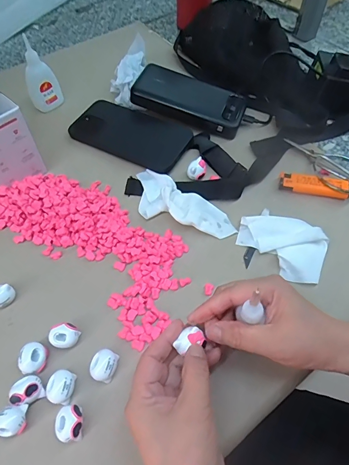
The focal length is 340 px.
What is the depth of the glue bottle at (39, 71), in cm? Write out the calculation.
Opposite edges: (22, 34), (58, 106)
Real size across the line of sight ~ 11.4 cm
Size in pixels = sqrt((58 - 22)**2 + (106 - 34)**2) = 80 px
Depth = focal length * real size / size in pixels = 340 * 11.4 / 80 = 48.5 cm
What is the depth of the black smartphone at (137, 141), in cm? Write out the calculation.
Opposite edges: (82, 114), (183, 153)
Real size across the line of sight ~ 14.7 cm
Size in pixels = sqrt((183 - 82)**2 + (153 - 114)**2) = 108 px
Depth = focal length * real size / size in pixels = 340 * 14.7 / 108 = 46.3 cm
